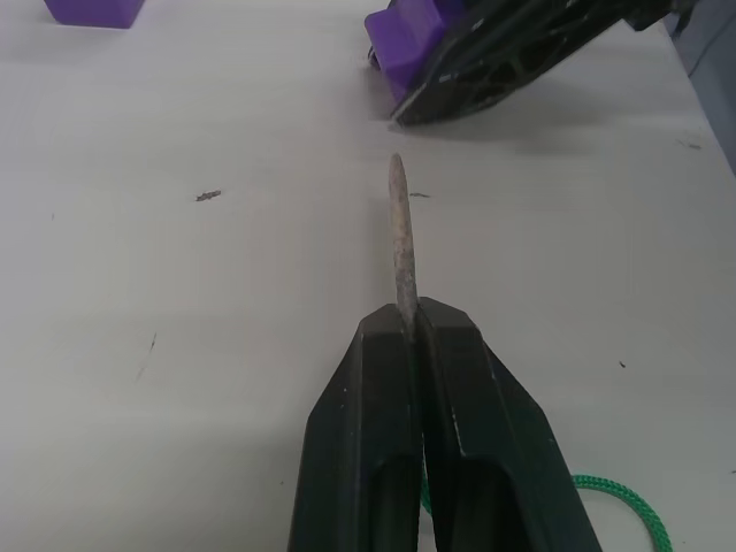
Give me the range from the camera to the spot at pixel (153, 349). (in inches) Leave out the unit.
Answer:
4.2
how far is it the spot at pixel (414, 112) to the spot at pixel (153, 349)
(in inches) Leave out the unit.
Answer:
4.0
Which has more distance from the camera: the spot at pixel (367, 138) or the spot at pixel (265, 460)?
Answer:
spot at pixel (367, 138)
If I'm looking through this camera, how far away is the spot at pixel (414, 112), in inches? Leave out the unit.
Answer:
5.6
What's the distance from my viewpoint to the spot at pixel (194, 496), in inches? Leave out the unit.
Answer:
3.6
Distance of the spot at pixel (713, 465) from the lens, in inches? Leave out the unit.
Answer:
4.0
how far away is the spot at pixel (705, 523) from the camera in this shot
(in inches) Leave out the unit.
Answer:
3.7
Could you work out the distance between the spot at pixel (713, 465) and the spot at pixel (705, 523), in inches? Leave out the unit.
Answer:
0.5
